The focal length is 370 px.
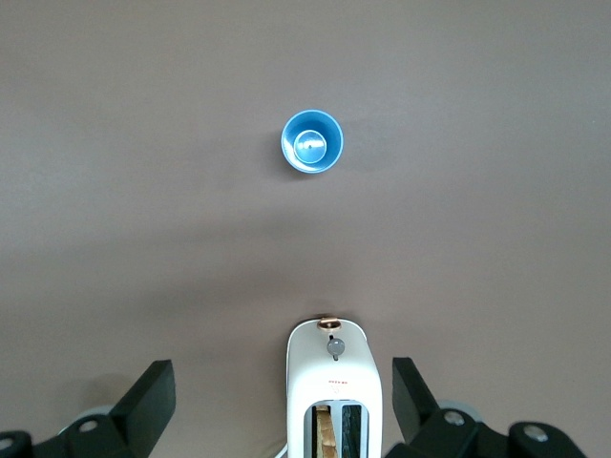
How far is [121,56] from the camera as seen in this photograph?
564 millimetres

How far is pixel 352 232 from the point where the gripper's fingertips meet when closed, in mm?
462

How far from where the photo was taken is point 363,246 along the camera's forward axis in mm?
618

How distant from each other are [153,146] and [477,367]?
0.674m

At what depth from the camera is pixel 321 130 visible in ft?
1.771

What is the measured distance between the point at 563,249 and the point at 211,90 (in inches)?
25.18

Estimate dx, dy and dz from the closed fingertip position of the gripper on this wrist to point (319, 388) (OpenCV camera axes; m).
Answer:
(0.026, 0.148, 0.319)

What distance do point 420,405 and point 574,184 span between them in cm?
64.9

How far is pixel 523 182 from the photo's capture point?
60.3cm

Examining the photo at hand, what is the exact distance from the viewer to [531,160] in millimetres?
598

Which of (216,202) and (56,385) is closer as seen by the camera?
(216,202)

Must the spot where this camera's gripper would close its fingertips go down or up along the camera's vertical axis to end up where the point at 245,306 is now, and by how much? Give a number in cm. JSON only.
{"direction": "down", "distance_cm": 7.1}

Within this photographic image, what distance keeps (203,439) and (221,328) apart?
221 millimetres

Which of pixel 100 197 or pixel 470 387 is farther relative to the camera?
pixel 470 387

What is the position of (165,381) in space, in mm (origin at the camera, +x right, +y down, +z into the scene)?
(-56, 59, 144)

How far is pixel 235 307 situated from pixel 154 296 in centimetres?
14.0

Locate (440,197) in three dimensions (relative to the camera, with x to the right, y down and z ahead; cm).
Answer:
(21.8, -5.3, 60.6)

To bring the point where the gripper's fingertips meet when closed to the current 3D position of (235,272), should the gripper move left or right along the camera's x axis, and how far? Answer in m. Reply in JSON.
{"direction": "left", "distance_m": 0.111}

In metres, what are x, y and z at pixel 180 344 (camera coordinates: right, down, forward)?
(-0.223, 0.201, 0.645)

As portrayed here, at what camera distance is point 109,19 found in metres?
0.555

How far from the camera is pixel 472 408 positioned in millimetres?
667

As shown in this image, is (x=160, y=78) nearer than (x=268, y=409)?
Yes

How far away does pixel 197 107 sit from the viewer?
1.900 feet

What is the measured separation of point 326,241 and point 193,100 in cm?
30.9

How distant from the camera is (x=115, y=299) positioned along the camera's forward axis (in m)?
0.633
